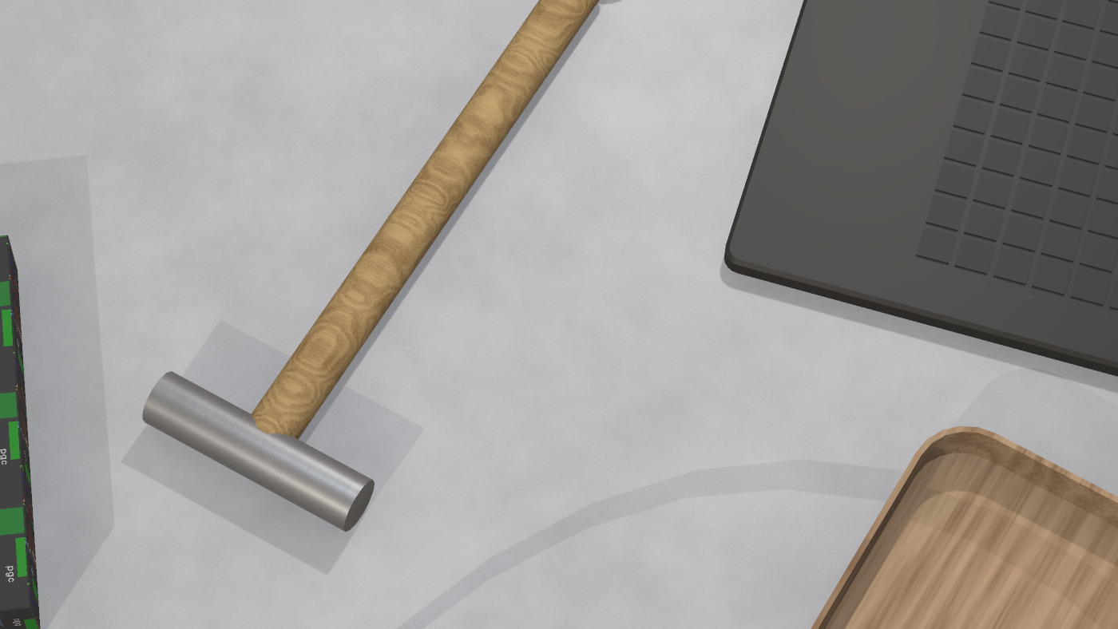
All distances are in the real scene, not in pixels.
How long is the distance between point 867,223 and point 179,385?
33.9cm

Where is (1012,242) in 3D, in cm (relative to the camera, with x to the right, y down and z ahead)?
(21.8, -3.5, 155.1)

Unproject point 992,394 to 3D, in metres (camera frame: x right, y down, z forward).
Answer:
(0.205, 0.038, 1.527)

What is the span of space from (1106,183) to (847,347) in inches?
6.07

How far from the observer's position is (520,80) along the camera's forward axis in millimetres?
1576

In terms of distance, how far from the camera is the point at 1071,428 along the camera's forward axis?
4.987 feet

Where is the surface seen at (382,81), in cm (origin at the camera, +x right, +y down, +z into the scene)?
(-8.8, -11.6, 160.3)

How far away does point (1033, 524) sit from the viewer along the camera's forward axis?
4.899ft

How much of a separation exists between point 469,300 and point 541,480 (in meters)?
0.101

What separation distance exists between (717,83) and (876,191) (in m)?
0.102

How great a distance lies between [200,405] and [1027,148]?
423 mm

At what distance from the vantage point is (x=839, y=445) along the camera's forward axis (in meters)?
1.514

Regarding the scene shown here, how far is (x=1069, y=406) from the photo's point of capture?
152.5 centimetres

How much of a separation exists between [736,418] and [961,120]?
19.5 cm

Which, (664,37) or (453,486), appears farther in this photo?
(664,37)

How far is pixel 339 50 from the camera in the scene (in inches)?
63.41

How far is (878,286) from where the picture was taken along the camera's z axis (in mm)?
1540

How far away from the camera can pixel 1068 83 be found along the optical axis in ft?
5.229

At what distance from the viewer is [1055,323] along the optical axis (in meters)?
1.532
